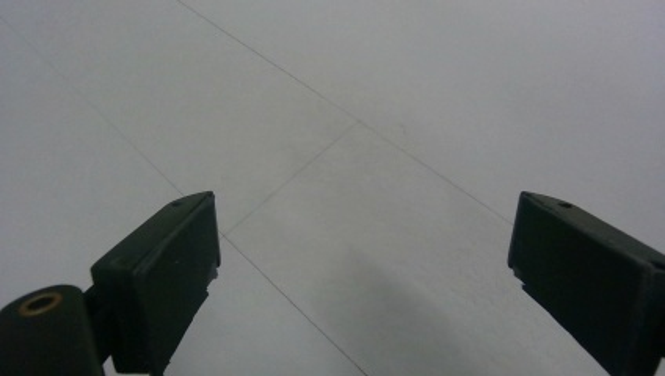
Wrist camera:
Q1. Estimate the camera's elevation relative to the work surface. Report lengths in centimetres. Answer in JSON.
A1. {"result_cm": 14.1}

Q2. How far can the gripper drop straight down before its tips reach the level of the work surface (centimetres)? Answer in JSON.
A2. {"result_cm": 4.2}

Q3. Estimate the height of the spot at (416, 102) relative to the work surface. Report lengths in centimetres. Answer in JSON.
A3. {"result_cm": 0.0}

